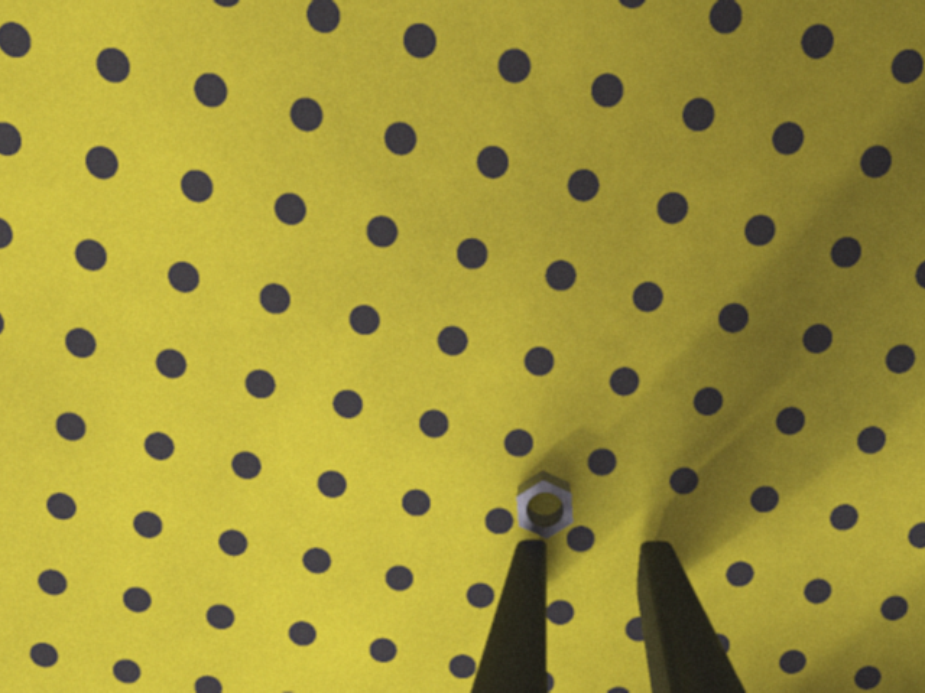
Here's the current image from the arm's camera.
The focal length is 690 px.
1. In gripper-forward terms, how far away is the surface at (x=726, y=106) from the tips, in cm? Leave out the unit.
2.3
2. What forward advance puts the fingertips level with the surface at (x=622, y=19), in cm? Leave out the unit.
2.6
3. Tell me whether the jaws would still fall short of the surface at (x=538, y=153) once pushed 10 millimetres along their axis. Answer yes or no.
yes
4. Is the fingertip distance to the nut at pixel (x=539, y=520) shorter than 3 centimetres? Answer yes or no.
yes
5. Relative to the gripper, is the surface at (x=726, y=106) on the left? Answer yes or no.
no
